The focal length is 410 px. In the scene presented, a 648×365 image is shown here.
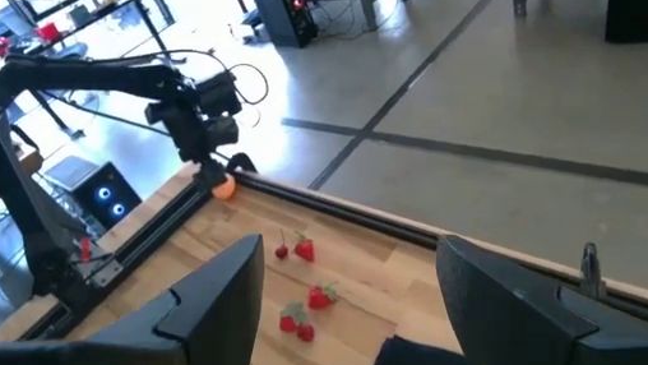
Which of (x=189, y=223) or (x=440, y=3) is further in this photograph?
(x=440, y=3)

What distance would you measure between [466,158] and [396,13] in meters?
2.126

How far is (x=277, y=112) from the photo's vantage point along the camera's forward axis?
3047mm

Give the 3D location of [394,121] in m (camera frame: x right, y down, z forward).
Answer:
(0.418, -0.358, 2.465)

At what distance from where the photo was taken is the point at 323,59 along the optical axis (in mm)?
3468

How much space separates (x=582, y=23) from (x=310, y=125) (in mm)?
1820

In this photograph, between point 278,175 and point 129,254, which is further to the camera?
point 278,175

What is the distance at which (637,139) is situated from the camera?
5.828 feet

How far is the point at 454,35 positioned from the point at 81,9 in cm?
359.6

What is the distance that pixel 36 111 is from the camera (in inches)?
168.02

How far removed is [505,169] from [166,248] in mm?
1580

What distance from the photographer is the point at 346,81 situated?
3.040 metres

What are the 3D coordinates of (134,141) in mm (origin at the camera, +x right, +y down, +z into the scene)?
(-1607, -352, 3510)

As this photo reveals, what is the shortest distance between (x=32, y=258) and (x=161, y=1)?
487.5cm

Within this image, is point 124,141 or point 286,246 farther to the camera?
point 124,141

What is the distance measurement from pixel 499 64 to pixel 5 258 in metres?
3.327

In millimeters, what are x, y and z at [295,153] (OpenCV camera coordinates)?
(-176, -176, 2559)

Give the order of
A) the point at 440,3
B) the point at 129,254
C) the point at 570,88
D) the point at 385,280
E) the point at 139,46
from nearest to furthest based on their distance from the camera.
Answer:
the point at 385,280 → the point at 129,254 → the point at 570,88 → the point at 440,3 → the point at 139,46

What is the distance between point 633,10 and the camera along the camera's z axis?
215.8cm

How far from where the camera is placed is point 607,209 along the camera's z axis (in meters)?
1.578

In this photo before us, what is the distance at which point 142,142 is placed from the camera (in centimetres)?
344.2

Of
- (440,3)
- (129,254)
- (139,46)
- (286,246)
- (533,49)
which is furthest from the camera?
(139,46)

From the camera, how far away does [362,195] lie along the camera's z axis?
208.1 centimetres
